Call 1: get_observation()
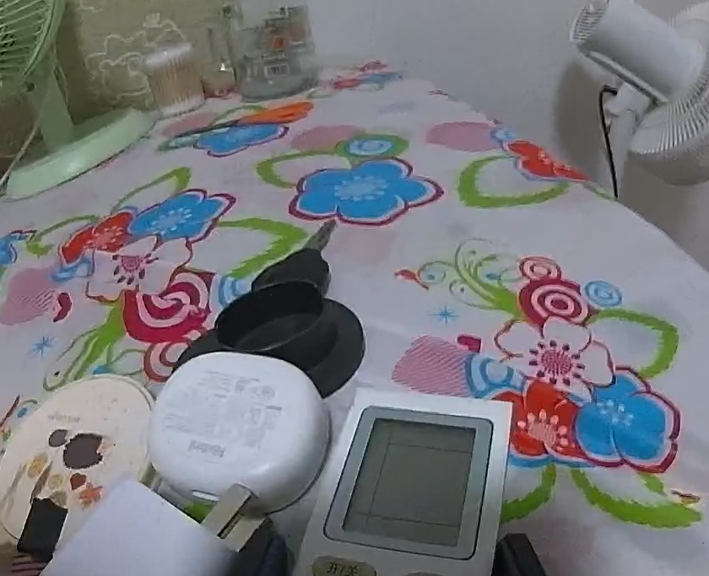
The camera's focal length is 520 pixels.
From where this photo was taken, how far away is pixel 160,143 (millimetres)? Around 443 mm
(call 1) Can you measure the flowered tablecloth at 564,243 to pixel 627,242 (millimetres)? Around 32 mm
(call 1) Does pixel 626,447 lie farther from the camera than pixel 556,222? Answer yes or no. No
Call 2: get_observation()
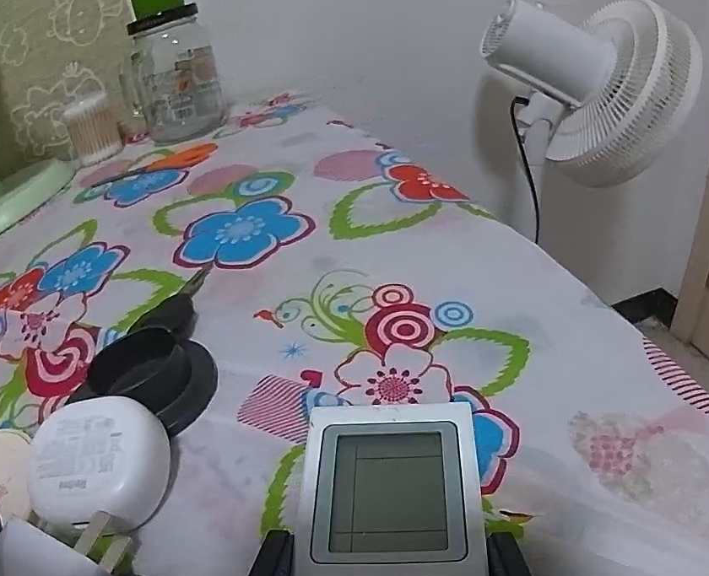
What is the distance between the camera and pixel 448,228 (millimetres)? Around 262 mm
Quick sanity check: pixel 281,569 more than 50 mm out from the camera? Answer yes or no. Yes
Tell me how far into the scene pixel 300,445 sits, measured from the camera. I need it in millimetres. Around 159 mm
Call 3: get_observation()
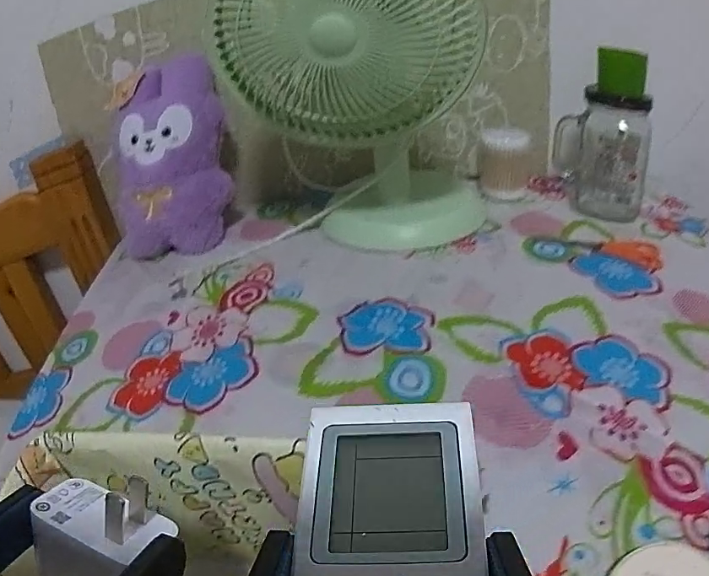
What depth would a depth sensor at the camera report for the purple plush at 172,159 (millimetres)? Around 507 mm
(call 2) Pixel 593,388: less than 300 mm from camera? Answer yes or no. Yes
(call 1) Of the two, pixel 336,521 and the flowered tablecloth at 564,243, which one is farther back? The flowered tablecloth at 564,243
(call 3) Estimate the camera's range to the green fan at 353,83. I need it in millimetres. Around 374 mm
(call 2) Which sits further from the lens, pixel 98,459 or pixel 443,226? Pixel 443,226
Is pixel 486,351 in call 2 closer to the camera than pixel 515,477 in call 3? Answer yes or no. Yes
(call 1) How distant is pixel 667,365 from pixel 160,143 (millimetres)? Around 435 mm
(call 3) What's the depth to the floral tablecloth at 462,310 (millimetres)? Around 395 mm
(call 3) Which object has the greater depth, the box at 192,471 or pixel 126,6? Pixel 126,6
